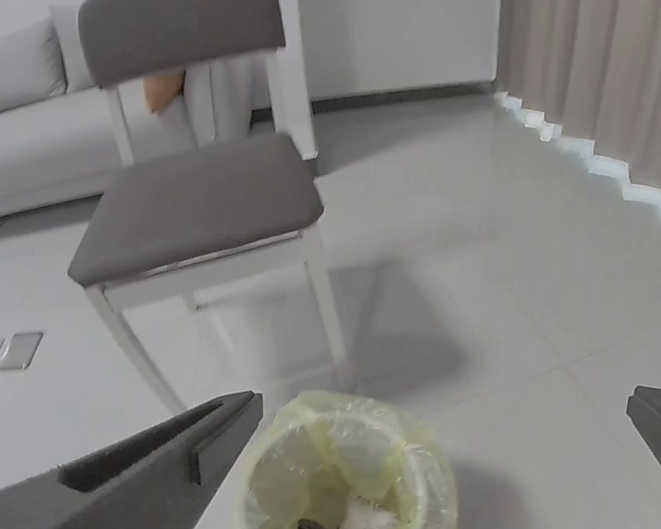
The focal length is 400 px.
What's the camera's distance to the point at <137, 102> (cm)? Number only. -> 127.5
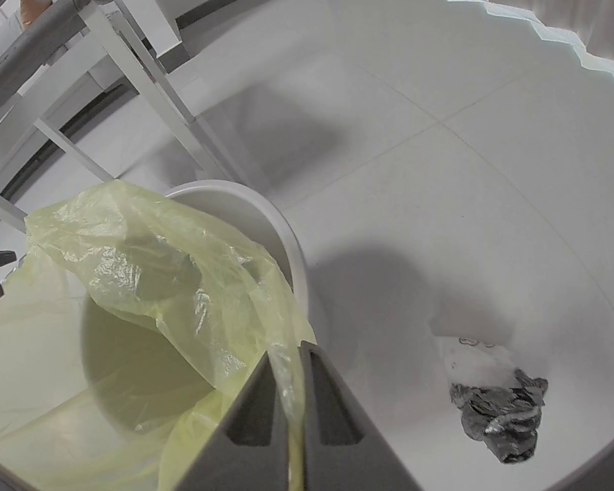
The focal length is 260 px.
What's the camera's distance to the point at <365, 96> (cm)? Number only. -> 55.4
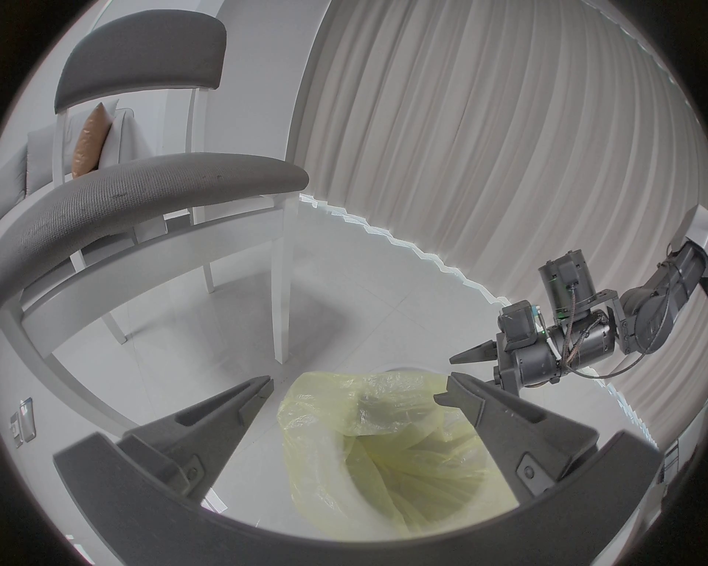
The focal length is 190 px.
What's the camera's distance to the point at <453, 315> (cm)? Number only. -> 83.0
